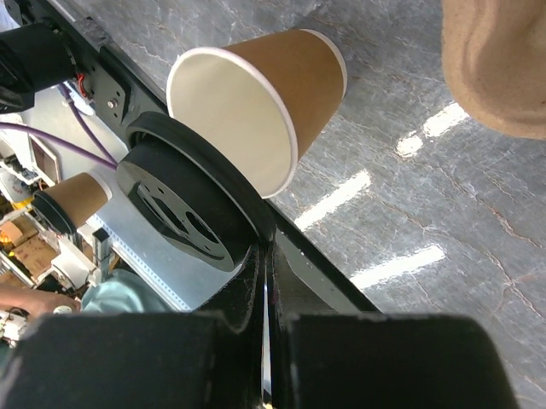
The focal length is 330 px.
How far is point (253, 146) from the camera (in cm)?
23.0
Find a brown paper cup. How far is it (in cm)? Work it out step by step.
Position in the image: (82, 193)
Edges: (62, 209), (99, 176)
Size in pixels = sqrt((99 - 62)^2 + (209 - 176)^2) = 50 px
Physical size: about 8.3 cm
Distance = focal length * physical size / size in pixels = 330 * 8.3 / 50 = 54.8 cm
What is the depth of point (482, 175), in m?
0.208
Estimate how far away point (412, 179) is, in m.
0.238
